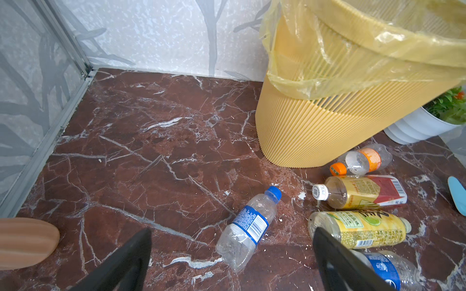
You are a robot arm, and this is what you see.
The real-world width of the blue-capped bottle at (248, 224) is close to 5.2 cm.
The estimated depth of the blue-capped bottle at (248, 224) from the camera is 27.6 cm.
